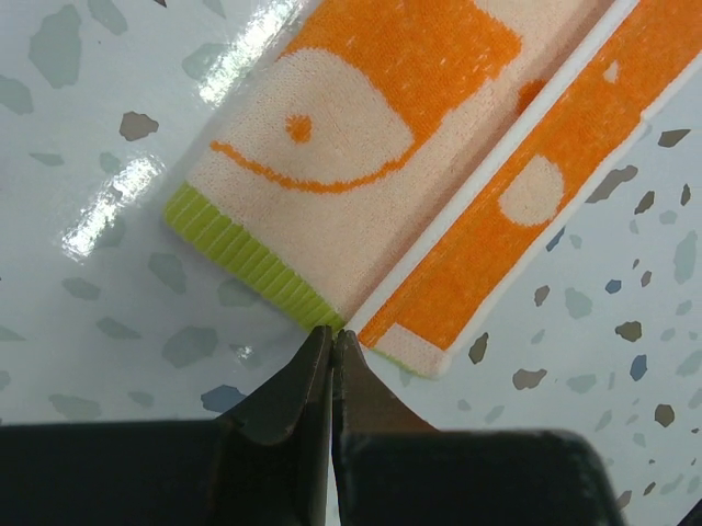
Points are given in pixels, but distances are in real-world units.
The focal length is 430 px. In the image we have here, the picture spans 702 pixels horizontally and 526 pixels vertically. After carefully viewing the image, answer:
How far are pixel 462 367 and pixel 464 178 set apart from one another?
0.086m

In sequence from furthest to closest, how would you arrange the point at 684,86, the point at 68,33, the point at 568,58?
the point at 684,86
the point at 568,58
the point at 68,33

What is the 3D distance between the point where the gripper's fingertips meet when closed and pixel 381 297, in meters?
0.030

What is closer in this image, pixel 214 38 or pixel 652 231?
pixel 214 38

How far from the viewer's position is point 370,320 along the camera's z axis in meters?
0.170

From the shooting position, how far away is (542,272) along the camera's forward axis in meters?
0.193

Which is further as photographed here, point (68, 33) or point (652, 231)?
point (652, 231)

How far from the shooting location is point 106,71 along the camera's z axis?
4.95 inches

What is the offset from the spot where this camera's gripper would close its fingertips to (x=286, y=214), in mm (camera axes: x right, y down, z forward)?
(-17, -43, 3)

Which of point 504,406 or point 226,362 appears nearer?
point 226,362

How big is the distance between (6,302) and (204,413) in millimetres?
76

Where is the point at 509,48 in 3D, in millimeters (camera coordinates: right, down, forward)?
(57, -82, 159)

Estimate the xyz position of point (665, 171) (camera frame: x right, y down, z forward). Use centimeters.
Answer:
(14.4, -4.5, 19.9)

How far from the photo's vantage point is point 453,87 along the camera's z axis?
0.157 meters

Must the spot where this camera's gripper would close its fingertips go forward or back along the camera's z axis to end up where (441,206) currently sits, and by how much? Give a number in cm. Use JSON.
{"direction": "forward", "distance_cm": 2.0}

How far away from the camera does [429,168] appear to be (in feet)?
0.533

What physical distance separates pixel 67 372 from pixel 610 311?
0.777 feet

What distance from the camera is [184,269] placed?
5.81 inches

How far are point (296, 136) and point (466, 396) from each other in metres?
0.139

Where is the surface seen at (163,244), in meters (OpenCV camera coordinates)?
(-0.066, -0.007, 0.144)

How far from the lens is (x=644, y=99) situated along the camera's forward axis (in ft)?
0.599

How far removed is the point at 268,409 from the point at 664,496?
0.310 metres

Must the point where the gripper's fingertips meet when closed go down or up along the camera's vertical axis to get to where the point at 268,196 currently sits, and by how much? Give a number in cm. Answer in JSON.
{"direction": "up", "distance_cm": 4.8}

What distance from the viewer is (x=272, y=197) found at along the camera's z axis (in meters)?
0.148

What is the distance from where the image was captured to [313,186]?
15.1 cm

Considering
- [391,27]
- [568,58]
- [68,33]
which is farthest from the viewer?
[568,58]

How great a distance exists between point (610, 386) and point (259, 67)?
0.755 ft
